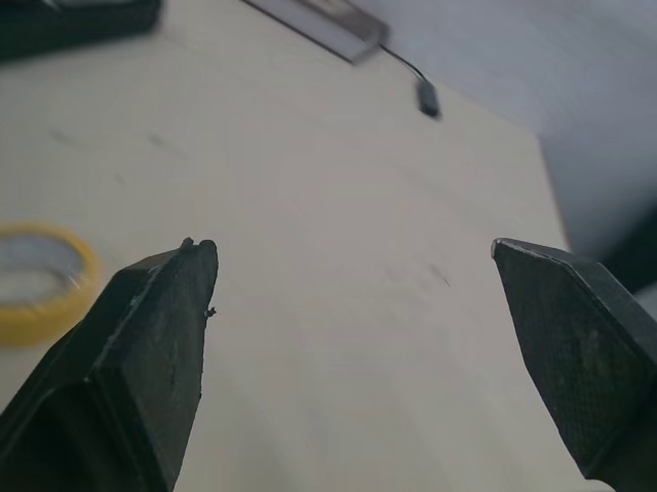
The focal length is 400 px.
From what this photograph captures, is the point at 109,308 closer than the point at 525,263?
Yes

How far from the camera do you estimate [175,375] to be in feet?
0.230

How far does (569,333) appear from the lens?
0.070m

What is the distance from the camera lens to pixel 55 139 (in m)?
0.245

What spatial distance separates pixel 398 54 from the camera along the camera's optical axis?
2.246ft

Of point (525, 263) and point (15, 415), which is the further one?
point (525, 263)

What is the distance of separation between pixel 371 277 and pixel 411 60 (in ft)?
1.790

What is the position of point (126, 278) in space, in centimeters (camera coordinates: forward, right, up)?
(6.8, -3.4, -0.5)

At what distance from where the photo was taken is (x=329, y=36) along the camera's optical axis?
543mm

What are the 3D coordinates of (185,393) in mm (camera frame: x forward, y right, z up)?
(74, -27, -27)

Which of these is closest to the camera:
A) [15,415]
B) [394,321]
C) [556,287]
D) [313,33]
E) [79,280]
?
[15,415]

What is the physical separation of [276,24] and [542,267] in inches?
22.82

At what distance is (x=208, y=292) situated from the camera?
96mm

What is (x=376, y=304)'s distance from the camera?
0.843 ft

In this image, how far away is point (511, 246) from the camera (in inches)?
3.59

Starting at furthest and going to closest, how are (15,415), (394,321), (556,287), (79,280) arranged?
(394,321) → (79,280) → (556,287) → (15,415)

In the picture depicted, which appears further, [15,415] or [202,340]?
[202,340]

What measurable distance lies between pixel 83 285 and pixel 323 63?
0.451 metres

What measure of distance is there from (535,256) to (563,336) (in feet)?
0.055

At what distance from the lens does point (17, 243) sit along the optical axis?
179 mm

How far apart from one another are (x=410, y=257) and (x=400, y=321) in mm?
68

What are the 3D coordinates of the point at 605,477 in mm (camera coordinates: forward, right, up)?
(63, 44, -37)

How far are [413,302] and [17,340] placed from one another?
21.1 cm
